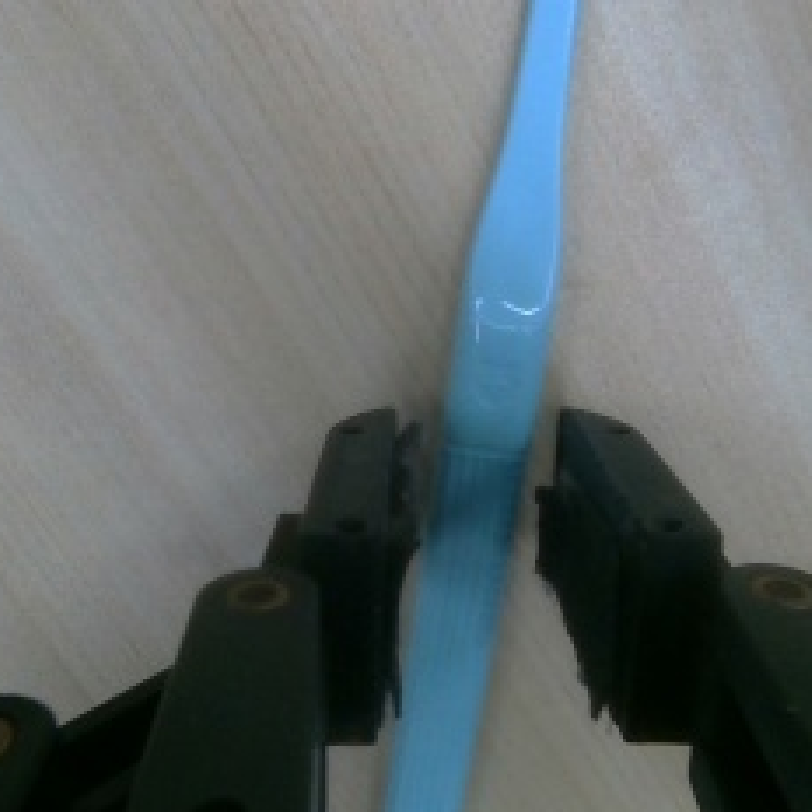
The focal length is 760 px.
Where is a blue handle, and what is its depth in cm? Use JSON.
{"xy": [516, 211], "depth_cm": 9.8}
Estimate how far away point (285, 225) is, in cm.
10.2
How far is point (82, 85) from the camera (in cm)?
9.5
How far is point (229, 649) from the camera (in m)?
0.061
